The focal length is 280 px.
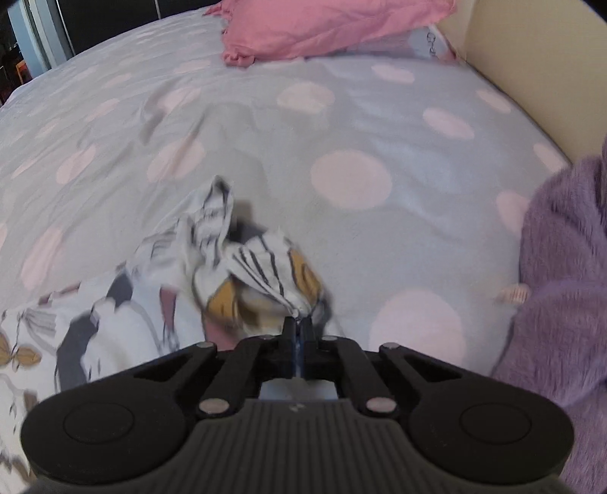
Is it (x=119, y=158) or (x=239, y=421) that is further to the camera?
(x=119, y=158)

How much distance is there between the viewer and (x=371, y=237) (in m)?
0.217

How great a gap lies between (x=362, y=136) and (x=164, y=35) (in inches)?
30.07

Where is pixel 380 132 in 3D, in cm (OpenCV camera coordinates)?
(8.9, -13.8, 28.6)

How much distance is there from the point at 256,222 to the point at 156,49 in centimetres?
65.3

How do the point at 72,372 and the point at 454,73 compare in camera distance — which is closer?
the point at 72,372

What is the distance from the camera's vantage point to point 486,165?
26.5 centimetres

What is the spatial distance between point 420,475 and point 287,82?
422 millimetres

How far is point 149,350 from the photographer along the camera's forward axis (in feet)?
0.569

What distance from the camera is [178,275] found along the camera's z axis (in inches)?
6.75

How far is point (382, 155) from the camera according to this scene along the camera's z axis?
0.869 feet

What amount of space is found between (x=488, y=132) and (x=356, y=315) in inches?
12.79

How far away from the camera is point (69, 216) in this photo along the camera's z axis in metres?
0.238

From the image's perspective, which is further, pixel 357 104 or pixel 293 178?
pixel 357 104

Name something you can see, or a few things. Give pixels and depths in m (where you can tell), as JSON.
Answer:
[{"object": "cream headboard", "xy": [531, 64]}, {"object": "fuzzy purple throw", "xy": [561, 266]}, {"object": "bed cover", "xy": [341, 125], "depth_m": 0.291}, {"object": "rumpled pink pillow", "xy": [323, 27], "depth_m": 0.359}]

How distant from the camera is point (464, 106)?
333mm

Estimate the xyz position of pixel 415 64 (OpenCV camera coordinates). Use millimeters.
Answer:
(214, -355, 406)

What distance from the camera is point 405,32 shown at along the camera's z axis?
0.377m
